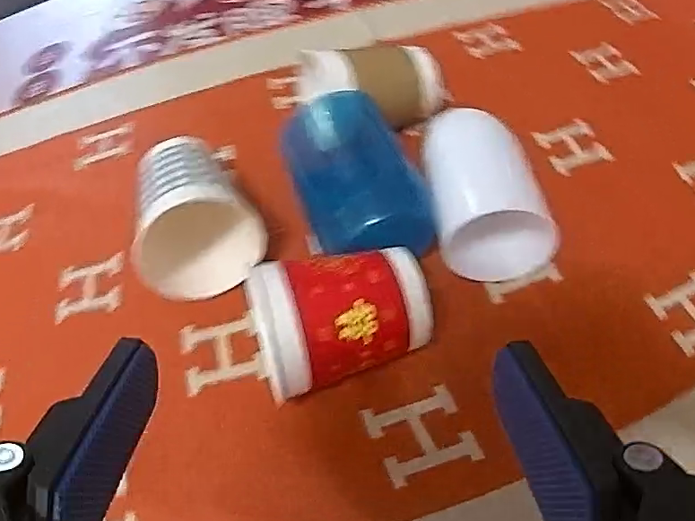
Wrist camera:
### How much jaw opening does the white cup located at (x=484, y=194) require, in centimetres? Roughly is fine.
around 6 cm

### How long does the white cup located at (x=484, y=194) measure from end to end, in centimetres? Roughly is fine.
around 11 cm

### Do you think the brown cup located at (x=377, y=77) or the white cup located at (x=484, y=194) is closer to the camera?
the white cup

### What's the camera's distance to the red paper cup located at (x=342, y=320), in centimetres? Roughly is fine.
around 24 cm

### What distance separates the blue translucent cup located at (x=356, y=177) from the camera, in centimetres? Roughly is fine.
around 30 cm

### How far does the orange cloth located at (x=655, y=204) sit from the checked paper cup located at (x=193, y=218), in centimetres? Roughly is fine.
around 30 cm

